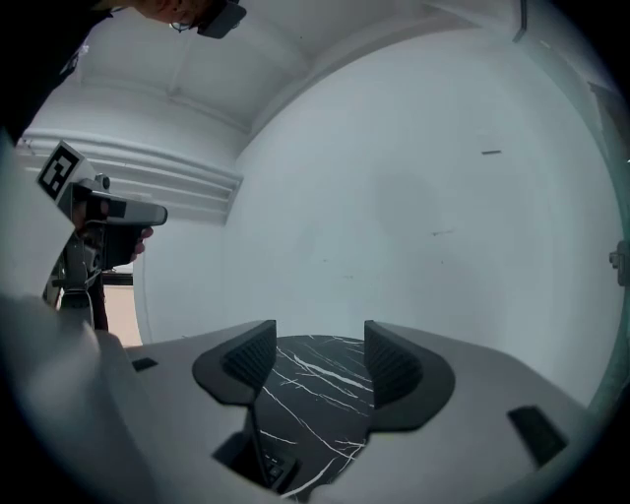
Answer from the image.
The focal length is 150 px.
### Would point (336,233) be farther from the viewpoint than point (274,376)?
Yes.

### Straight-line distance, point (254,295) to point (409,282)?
110.5 cm

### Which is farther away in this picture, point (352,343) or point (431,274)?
It's point (352,343).

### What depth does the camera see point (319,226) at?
Somewhere near 75.4 cm.

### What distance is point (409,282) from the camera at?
Roughly 49.4 cm.

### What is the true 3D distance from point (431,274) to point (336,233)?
Just about 43.2 cm.

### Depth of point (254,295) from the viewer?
Estimated at 114.2 cm.

